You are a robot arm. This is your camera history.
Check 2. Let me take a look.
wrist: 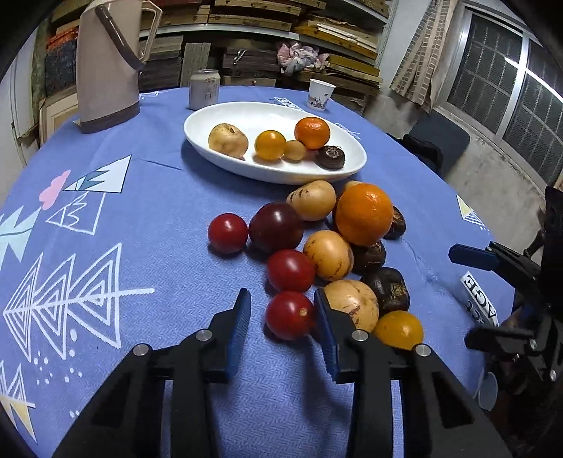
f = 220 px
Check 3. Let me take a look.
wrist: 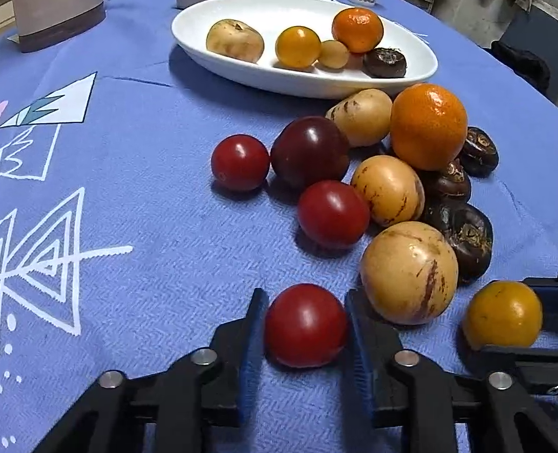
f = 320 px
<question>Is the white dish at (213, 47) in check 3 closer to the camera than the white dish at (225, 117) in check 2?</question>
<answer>yes</answer>
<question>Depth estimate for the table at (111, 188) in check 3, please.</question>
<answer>around 6.4 inches</answer>
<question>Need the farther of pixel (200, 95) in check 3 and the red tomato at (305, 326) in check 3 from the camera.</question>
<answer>pixel (200, 95) in check 3</answer>
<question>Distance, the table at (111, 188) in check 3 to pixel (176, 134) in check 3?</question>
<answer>around 2.3 inches</answer>
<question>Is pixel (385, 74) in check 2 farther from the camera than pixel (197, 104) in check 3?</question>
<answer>yes</answer>
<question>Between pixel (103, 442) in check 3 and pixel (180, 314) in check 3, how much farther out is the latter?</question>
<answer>around 3.1 inches</answer>
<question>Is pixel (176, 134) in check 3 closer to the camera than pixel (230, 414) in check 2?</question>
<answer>no</answer>
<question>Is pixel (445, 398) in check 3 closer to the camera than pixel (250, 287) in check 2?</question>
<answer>yes</answer>
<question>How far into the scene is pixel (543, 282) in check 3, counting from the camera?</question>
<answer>around 4.5 inches</answer>
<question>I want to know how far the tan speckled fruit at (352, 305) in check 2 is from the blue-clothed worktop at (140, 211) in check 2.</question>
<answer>around 7.7 inches</answer>
